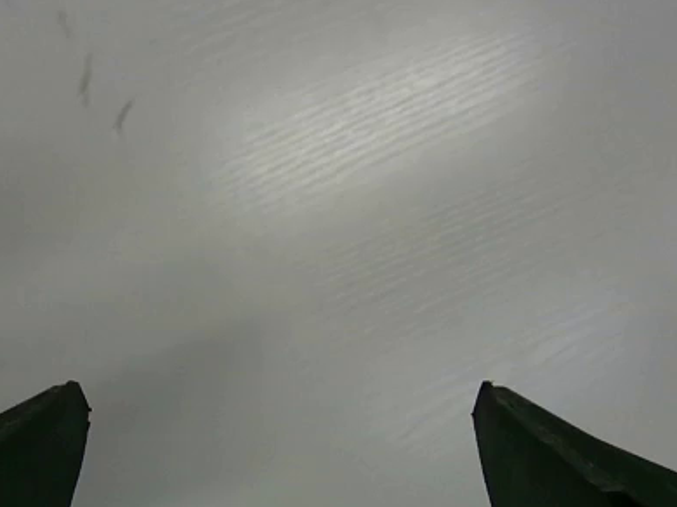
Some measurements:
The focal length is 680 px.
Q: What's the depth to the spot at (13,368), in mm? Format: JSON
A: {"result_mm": 248}
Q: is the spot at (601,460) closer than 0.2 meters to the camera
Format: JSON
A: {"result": true}
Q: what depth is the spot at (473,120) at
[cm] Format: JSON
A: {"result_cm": 29.1}
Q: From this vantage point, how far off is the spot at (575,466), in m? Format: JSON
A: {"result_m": 0.094}
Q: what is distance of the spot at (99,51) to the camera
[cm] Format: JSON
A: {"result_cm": 24.8}
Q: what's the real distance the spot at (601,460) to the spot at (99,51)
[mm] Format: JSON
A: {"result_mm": 221}
